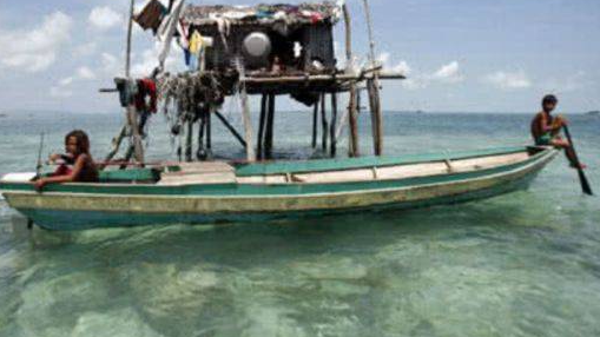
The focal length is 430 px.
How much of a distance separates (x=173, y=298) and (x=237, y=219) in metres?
3.15

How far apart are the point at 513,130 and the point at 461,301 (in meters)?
66.0

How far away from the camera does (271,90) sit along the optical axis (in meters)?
16.7

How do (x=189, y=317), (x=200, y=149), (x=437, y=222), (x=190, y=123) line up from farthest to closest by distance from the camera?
(x=200, y=149) → (x=190, y=123) → (x=437, y=222) → (x=189, y=317)

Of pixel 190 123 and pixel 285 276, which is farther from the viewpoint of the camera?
pixel 190 123

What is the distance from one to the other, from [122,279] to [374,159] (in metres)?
7.32

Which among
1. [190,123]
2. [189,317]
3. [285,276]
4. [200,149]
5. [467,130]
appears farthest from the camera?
[467,130]

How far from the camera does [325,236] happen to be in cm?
943

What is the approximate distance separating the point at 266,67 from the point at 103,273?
11.3 m

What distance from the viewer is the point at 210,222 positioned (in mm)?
9525

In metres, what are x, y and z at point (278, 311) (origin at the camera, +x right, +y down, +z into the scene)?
(-0.32, 2.04, 6.32)

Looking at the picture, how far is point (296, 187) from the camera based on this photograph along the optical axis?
954 centimetres

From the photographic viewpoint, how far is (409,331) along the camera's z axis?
19.4 feet

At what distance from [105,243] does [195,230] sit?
1.85 m

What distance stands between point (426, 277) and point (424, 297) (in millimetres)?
795

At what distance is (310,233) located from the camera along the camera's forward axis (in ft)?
31.3

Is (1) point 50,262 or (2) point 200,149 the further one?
(2) point 200,149

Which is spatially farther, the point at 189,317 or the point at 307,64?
the point at 307,64

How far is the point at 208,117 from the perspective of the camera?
20855 millimetres

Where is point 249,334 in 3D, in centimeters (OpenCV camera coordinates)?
(-68, 216, 576)

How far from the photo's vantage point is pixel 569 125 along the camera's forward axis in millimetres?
73452

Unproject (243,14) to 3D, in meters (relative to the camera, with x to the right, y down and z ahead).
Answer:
(-2.20, -5.95, 16.09)

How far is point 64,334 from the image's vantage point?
5.63 m
